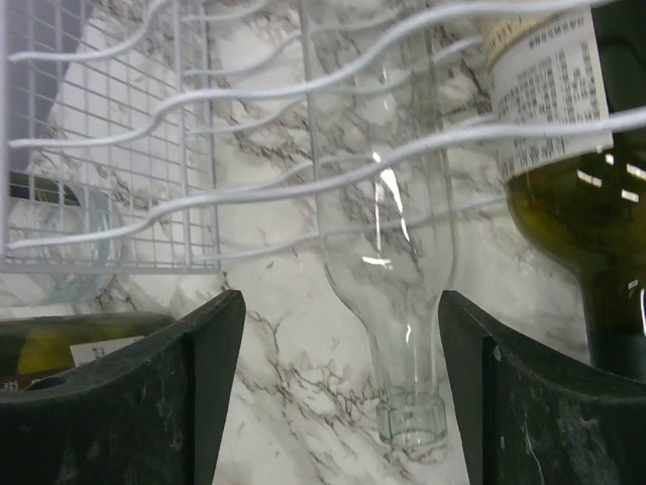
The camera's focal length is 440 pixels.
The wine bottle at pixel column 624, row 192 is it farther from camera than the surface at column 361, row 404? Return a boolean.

False

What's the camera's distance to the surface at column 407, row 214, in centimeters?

22.9 centimeters.

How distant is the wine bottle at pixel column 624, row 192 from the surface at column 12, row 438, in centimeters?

15.9 centimeters.

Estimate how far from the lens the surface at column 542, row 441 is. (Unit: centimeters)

6.3 centimeters.

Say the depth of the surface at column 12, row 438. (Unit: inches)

2.1 inches.

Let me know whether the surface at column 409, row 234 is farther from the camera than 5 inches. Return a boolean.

True

